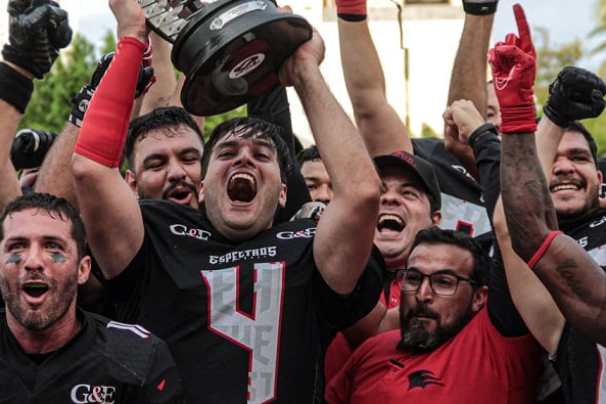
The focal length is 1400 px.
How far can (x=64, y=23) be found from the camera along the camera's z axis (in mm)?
3771

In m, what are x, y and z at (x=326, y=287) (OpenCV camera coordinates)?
(0.08, 0.30, 4.90)

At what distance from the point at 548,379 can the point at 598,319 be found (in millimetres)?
651

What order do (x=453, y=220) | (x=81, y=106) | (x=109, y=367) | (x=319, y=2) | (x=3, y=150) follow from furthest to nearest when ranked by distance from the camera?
(x=319, y=2), (x=453, y=220), (x=81, y=106), (x=109, y=367), (x=3, y=150)

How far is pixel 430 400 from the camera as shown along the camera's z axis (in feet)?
16.2

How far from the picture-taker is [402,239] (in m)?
5.74

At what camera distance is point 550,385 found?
5.11 m

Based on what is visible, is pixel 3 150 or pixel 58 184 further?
pixel 58 184

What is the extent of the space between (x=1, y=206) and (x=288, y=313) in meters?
1.16

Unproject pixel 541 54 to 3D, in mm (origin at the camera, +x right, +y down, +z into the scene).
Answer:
(8624, -5337, 51152)

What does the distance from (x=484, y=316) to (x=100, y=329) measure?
1430 mm

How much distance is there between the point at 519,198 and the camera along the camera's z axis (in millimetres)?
4633

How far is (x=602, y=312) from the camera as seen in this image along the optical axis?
454 cm

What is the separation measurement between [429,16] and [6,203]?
54504 mm

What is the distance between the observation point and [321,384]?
5.00 metres

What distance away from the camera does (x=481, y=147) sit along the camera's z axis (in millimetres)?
5232

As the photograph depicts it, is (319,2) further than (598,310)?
Yes

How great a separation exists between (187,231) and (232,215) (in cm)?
19

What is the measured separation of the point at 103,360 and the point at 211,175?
0.91 m

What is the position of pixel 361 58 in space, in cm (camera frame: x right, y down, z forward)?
(26, -63, 623)

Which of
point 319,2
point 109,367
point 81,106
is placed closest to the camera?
point 109,367

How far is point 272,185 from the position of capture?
16.8 ft

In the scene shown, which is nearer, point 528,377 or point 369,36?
point 528,377
